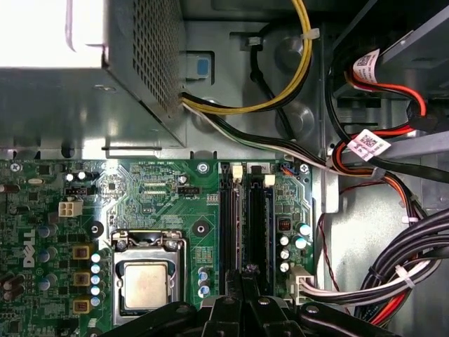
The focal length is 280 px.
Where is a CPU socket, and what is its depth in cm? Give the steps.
Location: (150, 258)
Edge pixels: (113, 277), (186, 277)
Size in pixels = 186 - 113 = 73 px
Actual size: about 5.0 cm
Depth = focal length * actual size / size in pixels = 280 * 5.0 / 73 = 19.2 cm
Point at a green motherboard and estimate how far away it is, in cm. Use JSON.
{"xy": [80, 219], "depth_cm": 19.7}
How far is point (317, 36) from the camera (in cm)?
13.7
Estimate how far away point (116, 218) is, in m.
0.197
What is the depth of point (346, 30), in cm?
18.7
